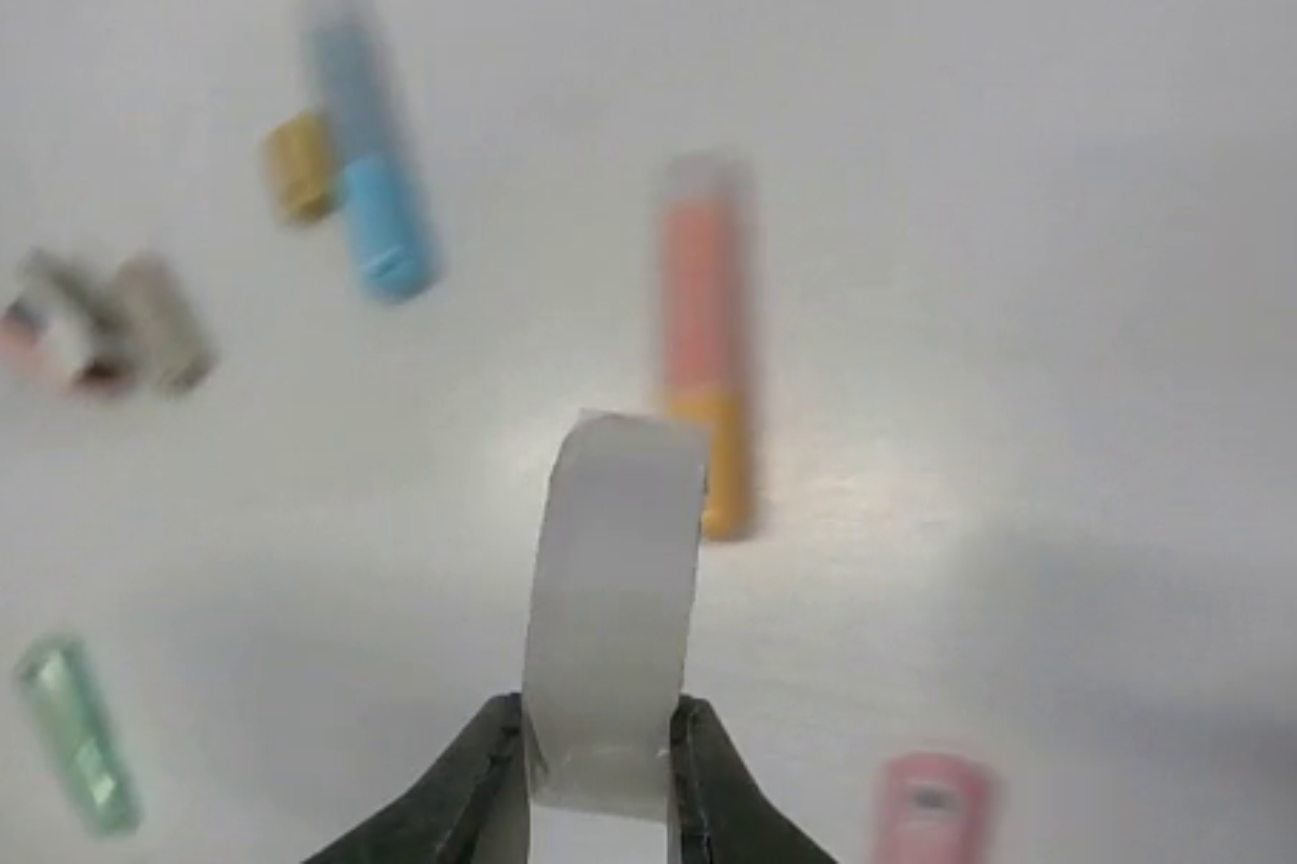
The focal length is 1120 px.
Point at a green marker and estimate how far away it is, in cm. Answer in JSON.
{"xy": [58, 688], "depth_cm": 46.7}
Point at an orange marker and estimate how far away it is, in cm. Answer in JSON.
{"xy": [705, 235], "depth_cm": 34.0}
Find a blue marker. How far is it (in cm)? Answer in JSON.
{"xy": [394, 255], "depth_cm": 37.8}
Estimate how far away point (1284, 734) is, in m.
0.287
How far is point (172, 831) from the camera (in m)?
0.443
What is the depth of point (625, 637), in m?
0.137
